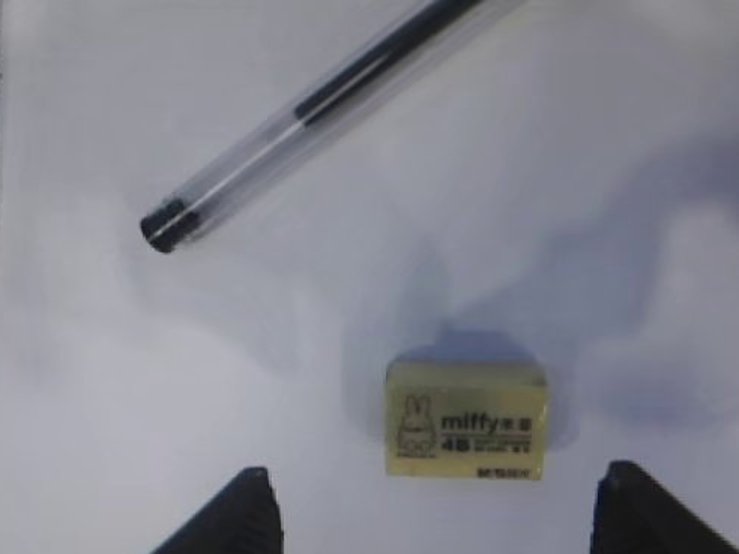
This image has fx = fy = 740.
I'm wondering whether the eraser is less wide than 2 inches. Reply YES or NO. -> YES
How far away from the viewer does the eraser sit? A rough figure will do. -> 6 inches
